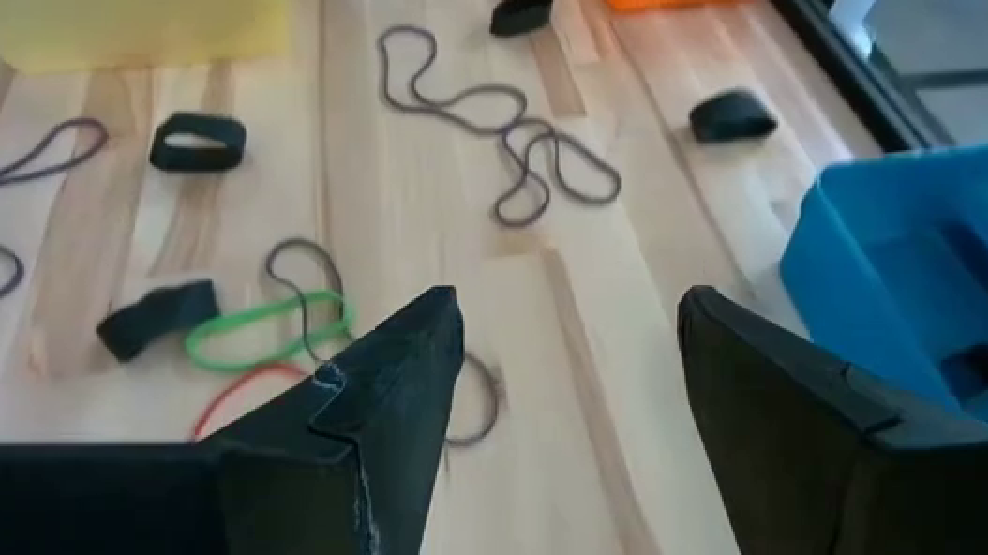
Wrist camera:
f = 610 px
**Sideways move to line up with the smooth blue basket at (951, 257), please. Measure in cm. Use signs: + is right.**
23.2

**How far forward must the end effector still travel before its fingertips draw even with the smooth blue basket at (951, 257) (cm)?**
21.6

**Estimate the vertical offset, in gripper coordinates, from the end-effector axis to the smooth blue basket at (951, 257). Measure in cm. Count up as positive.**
-8.9

